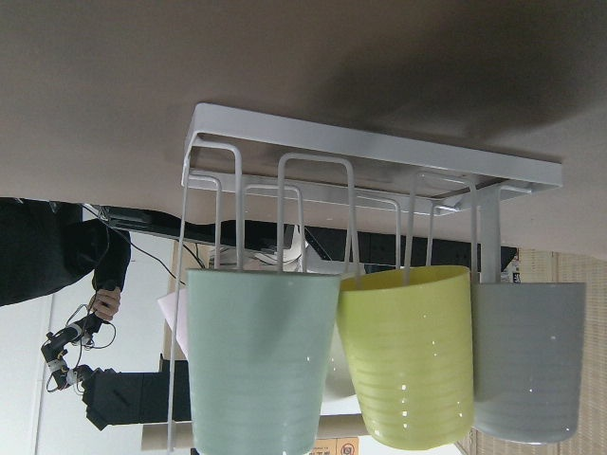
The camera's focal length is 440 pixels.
1. What is the distance between the camera and the surface at [100, 63] (centimeters)? Answer in JSON.
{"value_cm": 14.4}
2. What is the distance between the camera and the surface at [120, 134] (centimeters)? Answer in JSON.
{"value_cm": 22.3}
3. What is the distance between the camera and the surface at [266, 353] (centimeters)? Answer in JSON.
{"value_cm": 16.5}
4. What is the distance between the camera and the surface at [193, 359] (centimeters)? Answer in JSON.
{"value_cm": 17.7}
5. What is the distance between the camera and the surface at [94, 64] (centimeters)? Answer in JSON.
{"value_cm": 14.6}
